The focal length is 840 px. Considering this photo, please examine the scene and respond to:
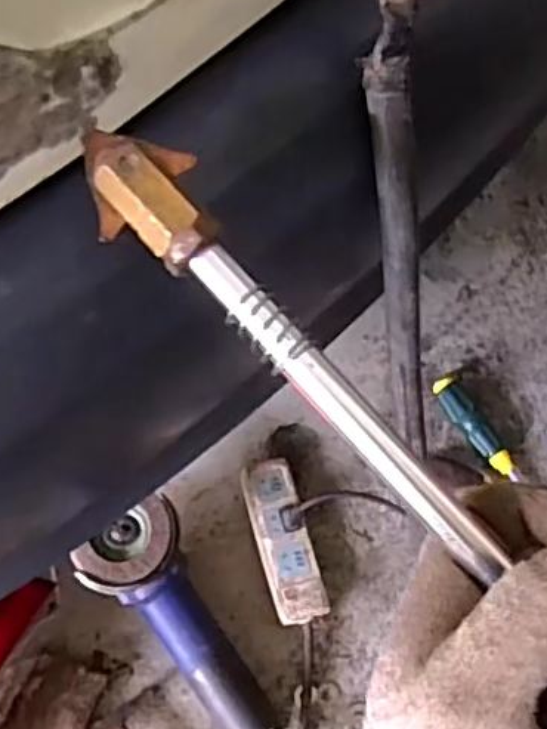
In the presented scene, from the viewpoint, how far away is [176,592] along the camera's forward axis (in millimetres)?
811

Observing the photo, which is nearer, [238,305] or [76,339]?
[238,305]

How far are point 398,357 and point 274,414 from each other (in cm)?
49.5

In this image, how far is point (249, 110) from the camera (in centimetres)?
35.6

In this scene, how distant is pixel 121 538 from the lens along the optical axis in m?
0.81

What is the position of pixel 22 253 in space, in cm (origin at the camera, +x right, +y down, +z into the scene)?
(-9.6, -4.2, 33.0)

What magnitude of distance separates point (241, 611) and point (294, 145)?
623 millimetres

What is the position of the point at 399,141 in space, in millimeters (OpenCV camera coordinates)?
(57, -100, 377)

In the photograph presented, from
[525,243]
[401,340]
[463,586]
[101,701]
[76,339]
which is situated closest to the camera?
[463,586]

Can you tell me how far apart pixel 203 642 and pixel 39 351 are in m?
0.54

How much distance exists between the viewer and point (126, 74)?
0.32 metres

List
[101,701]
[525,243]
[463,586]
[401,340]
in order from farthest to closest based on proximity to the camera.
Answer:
[525,243] > [101,701] > [401,340] > [463,586]

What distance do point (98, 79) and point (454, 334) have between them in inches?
28.91

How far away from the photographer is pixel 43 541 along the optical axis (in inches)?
19.46

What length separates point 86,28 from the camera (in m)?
0.30

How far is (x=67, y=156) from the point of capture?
32.4 cm

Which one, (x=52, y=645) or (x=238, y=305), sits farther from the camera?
(x=52, y=645)

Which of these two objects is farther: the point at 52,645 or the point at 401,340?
the point at 52,645

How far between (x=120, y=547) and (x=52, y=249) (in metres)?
0.53

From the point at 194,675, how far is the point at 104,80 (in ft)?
2.07

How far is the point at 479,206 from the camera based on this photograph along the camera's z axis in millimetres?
1070

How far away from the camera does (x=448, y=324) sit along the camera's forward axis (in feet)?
3.25

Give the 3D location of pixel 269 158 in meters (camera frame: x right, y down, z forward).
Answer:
(-0.001, -0.088, 0.361)
